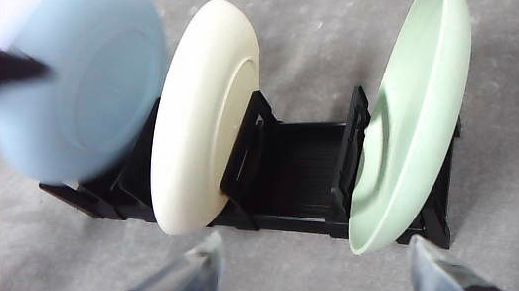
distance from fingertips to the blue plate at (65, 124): 0.295 m.
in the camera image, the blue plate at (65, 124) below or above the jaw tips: Above.
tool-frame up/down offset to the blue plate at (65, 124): Down by 0.025 m.
